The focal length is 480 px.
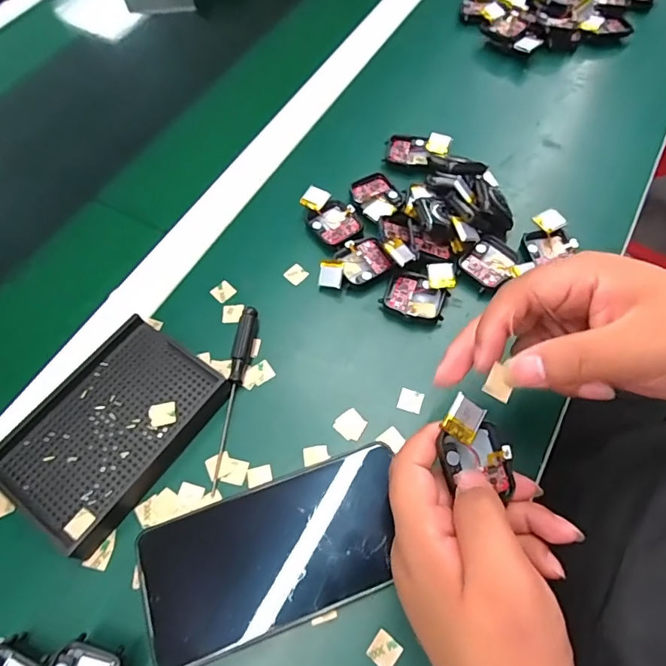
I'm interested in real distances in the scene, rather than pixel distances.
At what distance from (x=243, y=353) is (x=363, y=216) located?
0.154 meters

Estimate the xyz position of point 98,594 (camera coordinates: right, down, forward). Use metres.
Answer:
(-0.138, 0.154, 0.284)

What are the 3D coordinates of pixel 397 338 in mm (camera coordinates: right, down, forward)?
(48, 4, 359)

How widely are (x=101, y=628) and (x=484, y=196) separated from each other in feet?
1.271

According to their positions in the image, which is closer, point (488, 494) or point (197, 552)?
point (488, 494)

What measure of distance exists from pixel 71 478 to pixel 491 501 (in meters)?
0.253

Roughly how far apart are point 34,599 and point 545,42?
64.2cm

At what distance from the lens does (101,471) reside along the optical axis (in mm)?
305

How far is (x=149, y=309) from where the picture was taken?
1.223 feet

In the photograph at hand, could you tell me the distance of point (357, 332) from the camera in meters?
0.361

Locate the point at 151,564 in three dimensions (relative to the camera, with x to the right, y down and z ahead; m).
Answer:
(-0.105, 0.134, 0.278)

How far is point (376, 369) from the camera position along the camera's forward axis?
0.347 metres

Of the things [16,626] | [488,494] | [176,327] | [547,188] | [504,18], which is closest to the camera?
[488,494]

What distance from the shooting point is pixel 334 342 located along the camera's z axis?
14.14 inches

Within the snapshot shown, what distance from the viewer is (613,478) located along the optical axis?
315 millimetres

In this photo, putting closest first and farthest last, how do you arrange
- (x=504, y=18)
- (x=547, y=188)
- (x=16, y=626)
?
(x=16, y=626)
(x=547, y=188)
(x=504, y=18)

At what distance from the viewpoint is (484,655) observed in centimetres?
19.8

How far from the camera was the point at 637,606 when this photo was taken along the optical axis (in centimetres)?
22.2

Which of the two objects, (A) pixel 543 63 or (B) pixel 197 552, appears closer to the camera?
(B) pixel 197 552

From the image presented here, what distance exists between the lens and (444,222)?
1.213ft

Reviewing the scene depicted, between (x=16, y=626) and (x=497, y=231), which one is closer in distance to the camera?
(x=16, y=626)

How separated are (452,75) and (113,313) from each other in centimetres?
41.2

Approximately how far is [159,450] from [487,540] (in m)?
0.206
